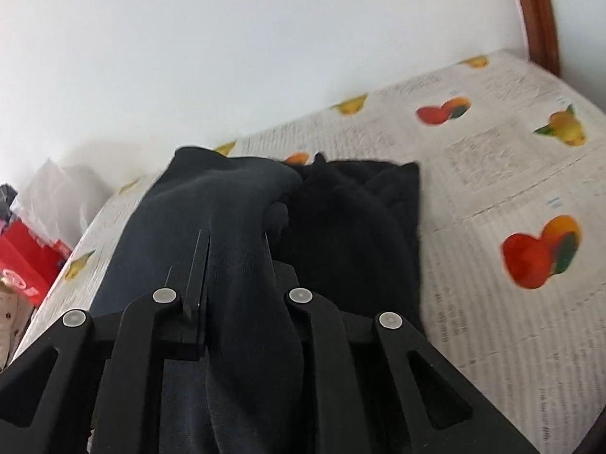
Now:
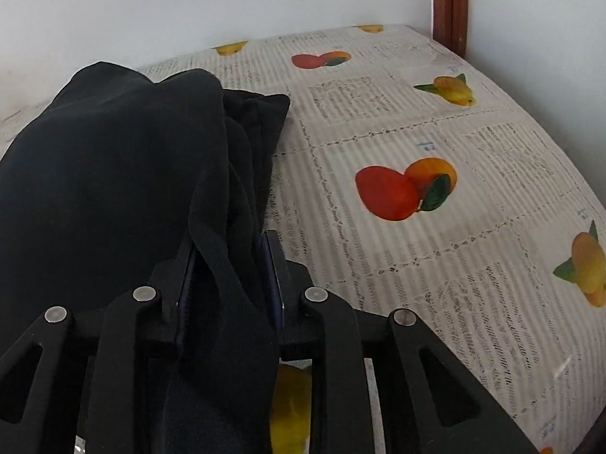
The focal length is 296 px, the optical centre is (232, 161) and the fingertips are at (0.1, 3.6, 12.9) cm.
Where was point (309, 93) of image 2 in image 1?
[446, 156]
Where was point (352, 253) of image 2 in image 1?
[501, 325]
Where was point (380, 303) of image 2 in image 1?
[521, 368]
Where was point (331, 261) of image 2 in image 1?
[484, 335]
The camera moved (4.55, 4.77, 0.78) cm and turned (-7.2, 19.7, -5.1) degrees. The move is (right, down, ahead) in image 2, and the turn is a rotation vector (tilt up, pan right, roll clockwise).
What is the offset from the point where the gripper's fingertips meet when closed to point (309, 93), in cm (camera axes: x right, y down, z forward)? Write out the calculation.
Same point in image 1: (446, 156)
Lens distortion: too large to triangulate
Depth ~ 30.6 cm
Right of the camera ~ 8.3 cm
Down from the camera ~ -7.4 cm
From the fingertips = (right, down, depth) - fingertips = (8.3, -7.4, 30.6) - (0.1, 3.6, 12.9) = (8.2, -11.0, 17.7) cm
Between the fingers? no
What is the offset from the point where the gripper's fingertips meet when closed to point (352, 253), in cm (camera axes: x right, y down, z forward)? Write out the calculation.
Same point in image 1: (501, 325)
Lens distortion: too large to triangulate
Depth ~ 16.3 cm
Right of the camera ~ 7.2 cm
Down from the camera ~ 5.6 cm
From the fingertips = (right, down, depth) - fingertips = (7.2, 5.6, 16.3) - (0.1, 3.6, 12.9) = (7.1, 2.0, 3.4) cm
Between the fingers? no
